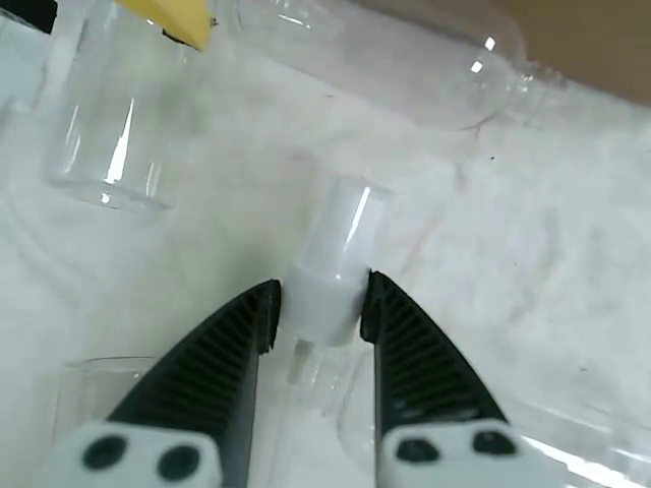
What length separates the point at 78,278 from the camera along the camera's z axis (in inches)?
6.77

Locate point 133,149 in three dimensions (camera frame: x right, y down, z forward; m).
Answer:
(-0.080, -0.037, 0.182)

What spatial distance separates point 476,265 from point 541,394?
0.154ft

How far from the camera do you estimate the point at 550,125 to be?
0.170 m

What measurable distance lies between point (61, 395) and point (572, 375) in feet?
0.578

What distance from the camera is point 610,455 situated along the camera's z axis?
14.7 centimetres

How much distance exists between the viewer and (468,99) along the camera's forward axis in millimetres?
175

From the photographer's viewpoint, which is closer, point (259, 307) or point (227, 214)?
point (259, 307)

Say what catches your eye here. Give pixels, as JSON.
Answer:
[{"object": "clear cap", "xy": [344, 229]}]

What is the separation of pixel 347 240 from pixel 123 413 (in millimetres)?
76

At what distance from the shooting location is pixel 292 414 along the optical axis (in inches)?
6.15

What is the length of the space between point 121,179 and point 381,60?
0.368ft

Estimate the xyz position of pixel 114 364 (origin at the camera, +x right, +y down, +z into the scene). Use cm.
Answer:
(-7.9, 4.3, 16.4)

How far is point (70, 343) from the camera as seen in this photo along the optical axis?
0.548ft

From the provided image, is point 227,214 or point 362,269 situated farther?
point 227,214

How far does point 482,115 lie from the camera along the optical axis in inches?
6.83

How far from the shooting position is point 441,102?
0.576 feet
